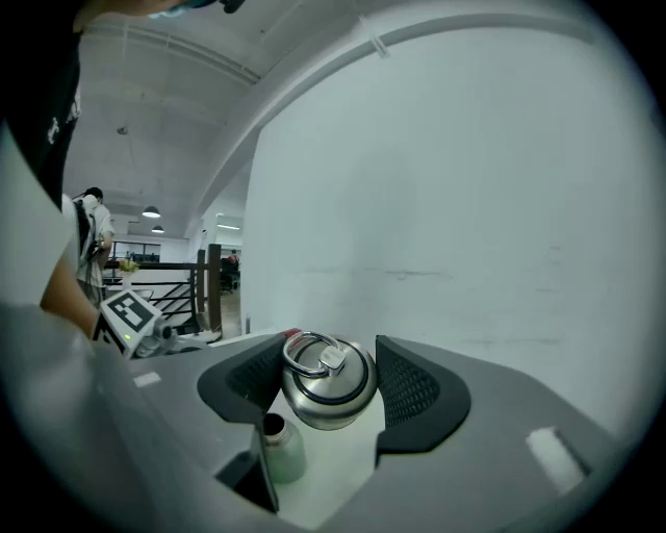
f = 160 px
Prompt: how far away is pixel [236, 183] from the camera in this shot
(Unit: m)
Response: Maybe 3.370 m.

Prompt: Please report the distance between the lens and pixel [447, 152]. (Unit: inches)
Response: Roughly 11.7 in.

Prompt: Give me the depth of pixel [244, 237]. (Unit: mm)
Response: About 938 mm from the camera.

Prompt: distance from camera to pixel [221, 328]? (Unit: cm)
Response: Looks like 189.6 cm.

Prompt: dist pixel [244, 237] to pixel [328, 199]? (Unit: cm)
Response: Approximately 70.3 cm.

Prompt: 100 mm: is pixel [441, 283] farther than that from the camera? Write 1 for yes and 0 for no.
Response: 1

